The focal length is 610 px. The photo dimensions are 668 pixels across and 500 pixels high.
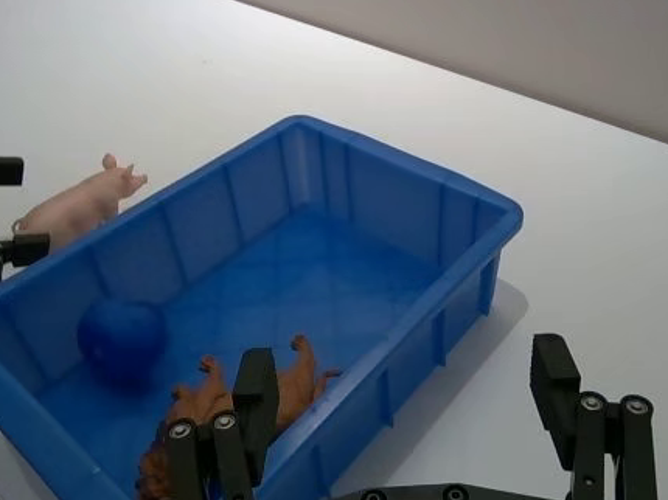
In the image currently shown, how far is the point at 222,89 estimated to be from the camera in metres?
0.60

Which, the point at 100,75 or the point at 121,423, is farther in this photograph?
the point at 100,75

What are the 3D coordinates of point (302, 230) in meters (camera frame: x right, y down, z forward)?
(-0.021, -0.014, 0.428)

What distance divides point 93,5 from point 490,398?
711mm

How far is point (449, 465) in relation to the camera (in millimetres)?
299

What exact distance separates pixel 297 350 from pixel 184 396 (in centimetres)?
6.6

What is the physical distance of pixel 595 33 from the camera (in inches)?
19.38

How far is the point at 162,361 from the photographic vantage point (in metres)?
0.35

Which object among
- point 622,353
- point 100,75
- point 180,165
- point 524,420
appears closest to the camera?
point 524,420

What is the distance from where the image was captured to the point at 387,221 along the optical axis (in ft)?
1.32

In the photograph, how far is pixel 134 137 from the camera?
0.56 meters

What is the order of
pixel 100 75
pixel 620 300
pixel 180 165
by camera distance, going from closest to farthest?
pixel 620 300, pixel 180 165, pixel 100 75

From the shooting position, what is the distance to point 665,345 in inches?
13.58

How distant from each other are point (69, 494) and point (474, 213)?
9.19 inches

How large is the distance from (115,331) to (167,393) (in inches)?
1.74

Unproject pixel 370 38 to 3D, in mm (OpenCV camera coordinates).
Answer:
(41, -237, 666)

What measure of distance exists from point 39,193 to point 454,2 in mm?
407

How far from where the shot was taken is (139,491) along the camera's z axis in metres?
0.29

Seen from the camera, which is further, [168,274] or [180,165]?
[180,165]

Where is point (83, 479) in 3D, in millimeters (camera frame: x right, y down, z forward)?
(-89, 82, 233)

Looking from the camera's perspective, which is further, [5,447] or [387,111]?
[387,111]

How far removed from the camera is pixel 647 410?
0.14 meters

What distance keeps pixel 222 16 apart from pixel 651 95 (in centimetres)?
49.3
